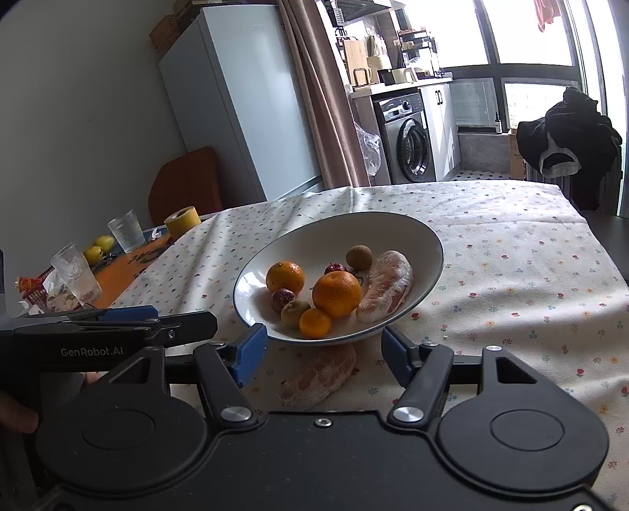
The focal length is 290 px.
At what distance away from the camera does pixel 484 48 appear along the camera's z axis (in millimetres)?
1803

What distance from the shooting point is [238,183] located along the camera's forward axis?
1.165 m

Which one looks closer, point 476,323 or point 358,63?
point 476,323

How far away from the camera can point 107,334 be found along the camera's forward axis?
0.116 m

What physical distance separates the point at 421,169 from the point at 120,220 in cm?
186.4

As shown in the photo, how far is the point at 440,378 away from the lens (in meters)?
0.071

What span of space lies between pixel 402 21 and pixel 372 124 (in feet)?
5.701

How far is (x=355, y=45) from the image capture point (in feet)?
4.589

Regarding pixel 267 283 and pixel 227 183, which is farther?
pixel 227 183

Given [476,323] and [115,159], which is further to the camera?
[115,159]

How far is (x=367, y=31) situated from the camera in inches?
84.24

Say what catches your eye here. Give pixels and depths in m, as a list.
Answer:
- white bowl (334, 235): 0.360 m
- peeled pomelo segment (387, 284): 0.252 m
- small mandarin (315, 322): 0.235 m

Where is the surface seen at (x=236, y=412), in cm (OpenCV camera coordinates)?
(-1.9, 3.4, 5.7)

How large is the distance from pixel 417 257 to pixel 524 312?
0.118 m

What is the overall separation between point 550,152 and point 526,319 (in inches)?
39.97

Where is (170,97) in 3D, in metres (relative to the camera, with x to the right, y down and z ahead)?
(-0.758, -0.811, 1.161)

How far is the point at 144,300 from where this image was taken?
40.2 cm

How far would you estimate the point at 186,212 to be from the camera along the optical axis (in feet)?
2.002
